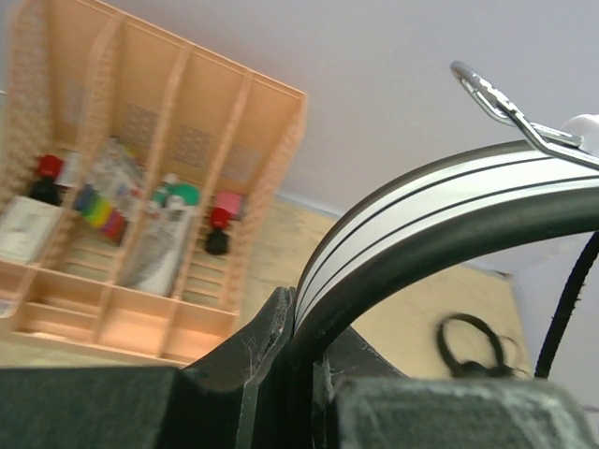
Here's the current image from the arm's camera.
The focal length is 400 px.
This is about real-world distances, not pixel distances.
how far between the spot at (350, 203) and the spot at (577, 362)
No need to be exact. My estimate is 57 centimetres.
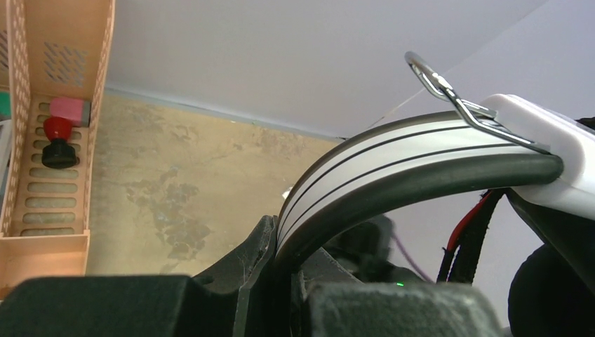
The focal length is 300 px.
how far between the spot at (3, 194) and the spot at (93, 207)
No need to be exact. My estimate is 11 centimetres.
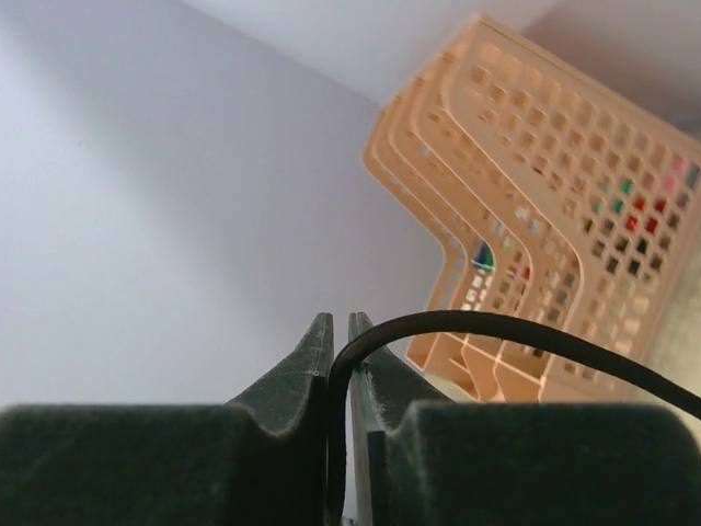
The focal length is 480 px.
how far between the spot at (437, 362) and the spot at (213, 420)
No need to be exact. My estimate is 64 centimetres.
